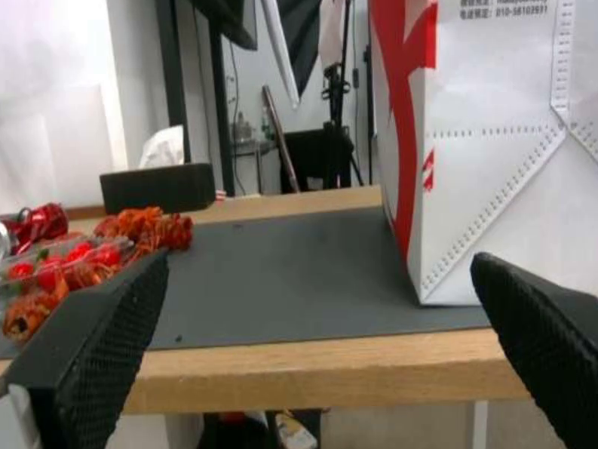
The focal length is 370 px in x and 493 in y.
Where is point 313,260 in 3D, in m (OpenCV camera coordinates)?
(0.016, 0.031, 0.406)

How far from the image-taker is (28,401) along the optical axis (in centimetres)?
6.5

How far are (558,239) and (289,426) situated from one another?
1.226 meters

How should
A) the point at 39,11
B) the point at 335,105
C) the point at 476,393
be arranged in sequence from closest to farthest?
1. the point at 476,393
2. the point at 39,11
3. the point at 335,105

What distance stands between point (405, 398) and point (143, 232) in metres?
0.421

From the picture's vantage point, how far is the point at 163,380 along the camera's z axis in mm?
230

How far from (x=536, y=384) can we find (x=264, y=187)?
2145 millimetres

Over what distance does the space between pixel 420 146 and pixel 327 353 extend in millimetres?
129

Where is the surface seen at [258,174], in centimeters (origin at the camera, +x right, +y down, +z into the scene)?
(-22.6, -20.5, 202.5)

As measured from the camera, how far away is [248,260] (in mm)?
433

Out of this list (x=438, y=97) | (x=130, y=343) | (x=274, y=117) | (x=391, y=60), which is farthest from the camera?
(x=274, y=117)

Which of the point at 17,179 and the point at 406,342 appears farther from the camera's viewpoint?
the point at 17,179

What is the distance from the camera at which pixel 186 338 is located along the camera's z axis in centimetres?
27.1

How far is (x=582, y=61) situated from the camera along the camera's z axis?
23.7 cm

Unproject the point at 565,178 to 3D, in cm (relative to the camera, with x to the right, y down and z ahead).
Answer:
(17.6, -2.3, 24.5)

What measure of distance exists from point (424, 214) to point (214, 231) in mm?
403

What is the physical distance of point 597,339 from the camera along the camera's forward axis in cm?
7.9

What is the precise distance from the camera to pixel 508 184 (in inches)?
9.93

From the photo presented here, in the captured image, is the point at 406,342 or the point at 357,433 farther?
the point at 357,433

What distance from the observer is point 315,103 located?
2849mm

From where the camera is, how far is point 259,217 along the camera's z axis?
0.680 m

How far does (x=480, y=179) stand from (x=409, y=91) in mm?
72

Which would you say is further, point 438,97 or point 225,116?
point 225,116
